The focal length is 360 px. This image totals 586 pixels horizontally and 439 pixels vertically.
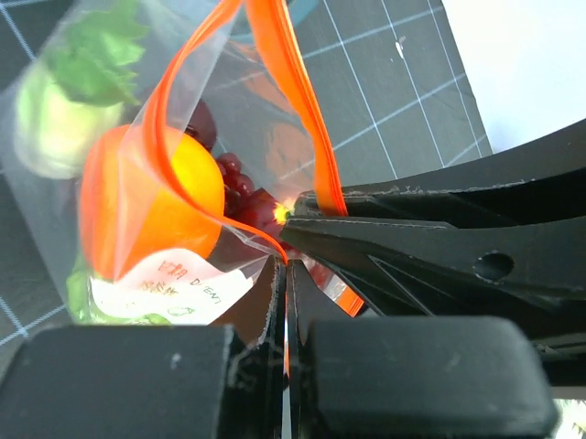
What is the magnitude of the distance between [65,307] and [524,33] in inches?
27.06

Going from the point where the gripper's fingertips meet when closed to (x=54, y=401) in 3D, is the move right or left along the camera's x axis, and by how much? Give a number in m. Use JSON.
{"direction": "left", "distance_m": 0.017}

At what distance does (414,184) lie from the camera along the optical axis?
13.0 centimetres

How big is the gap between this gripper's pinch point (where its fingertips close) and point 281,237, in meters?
0.012

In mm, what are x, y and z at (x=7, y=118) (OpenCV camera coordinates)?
(-210, -76, 260)

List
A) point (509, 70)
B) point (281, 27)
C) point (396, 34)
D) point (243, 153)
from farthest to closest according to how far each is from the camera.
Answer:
point (509, 70) → point (396, 34) → point (243, 153) → point (281, 27)

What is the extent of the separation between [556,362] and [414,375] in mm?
111

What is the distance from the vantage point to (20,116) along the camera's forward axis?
0.260 metres

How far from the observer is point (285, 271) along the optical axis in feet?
0.415

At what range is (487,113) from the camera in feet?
2.024

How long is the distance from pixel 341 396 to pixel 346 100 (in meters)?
0.448

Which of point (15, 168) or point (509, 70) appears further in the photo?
point (509, 70)

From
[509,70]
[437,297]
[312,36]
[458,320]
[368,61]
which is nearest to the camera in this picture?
[458,320]

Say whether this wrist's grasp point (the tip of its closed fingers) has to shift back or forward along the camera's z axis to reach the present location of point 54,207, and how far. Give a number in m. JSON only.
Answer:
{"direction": "forward", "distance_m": 0.125}

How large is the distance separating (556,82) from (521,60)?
61 mm

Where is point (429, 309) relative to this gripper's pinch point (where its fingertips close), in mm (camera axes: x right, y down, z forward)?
(53, 14, -20)

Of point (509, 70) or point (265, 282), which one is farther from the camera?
point (509, 70)

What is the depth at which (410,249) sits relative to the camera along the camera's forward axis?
0.370 ft

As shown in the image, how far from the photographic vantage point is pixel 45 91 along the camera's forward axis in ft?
0.858

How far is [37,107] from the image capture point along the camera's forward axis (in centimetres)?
26.0

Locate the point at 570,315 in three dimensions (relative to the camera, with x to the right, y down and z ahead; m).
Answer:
(0.072, 0.025, 0.093)

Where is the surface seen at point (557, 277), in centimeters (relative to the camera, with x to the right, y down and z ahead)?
(6.3, 1.3, 8.5)

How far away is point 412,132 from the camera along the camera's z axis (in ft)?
1.664

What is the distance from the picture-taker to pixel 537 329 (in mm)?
99

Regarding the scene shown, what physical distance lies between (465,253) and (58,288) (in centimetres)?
29.1

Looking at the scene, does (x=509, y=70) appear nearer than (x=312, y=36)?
No

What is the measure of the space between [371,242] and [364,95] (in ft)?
1.258
